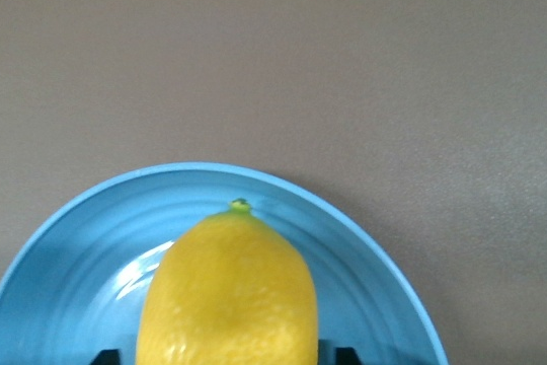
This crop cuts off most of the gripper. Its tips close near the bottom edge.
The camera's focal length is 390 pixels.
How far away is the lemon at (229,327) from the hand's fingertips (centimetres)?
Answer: 5.7 cm
